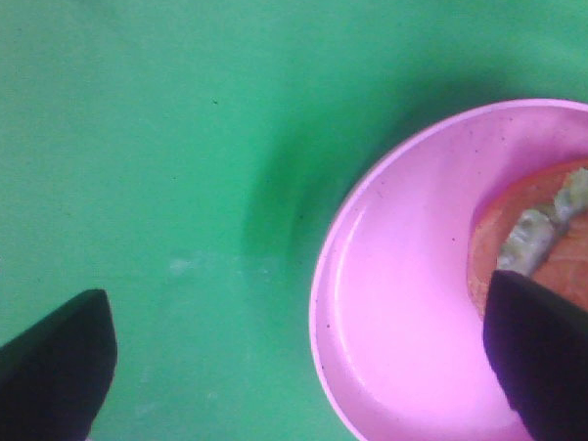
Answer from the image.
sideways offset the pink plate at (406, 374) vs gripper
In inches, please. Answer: The left-right offset of the pink plate at (406, 374) with respect to the end effector is 2.6 inches to the right.
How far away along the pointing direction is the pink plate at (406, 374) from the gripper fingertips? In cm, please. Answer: Along the gripper's pointing direction, the pink plate at (406, 374) lies ahead of the fingertips by 11.0 centimeters.
